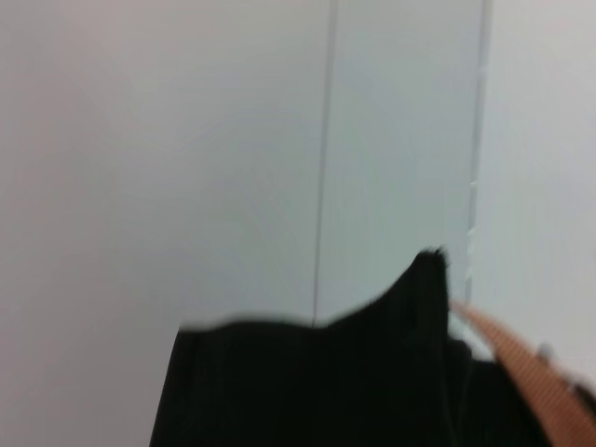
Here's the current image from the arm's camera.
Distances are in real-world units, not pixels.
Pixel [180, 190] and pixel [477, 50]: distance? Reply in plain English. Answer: The segment joining pixel [180, 190] and pixel [477, 50] has a length of 41.1 centimeters.
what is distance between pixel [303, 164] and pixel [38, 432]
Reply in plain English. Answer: Going straight from pixel [303, 164] to pixel [38, 432] covers 35.6 centimeters.
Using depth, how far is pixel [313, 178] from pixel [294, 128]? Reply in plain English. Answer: Between pixel [313, 178] and pixel [294, 128], the distance is 5.7 centimeters.
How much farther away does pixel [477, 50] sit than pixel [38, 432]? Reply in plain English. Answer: Measured from the camera, pixel [477, 50] sits behind pixel [38, 432] by 20.9 centimeters.
